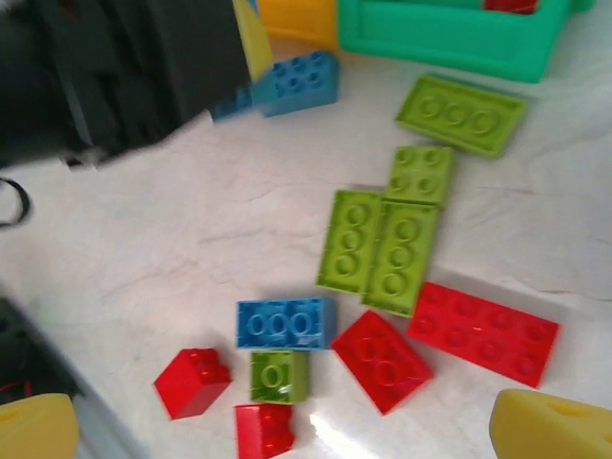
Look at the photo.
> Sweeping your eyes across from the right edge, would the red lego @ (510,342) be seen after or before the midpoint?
before
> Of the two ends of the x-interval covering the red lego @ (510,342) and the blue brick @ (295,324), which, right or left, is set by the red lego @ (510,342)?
right
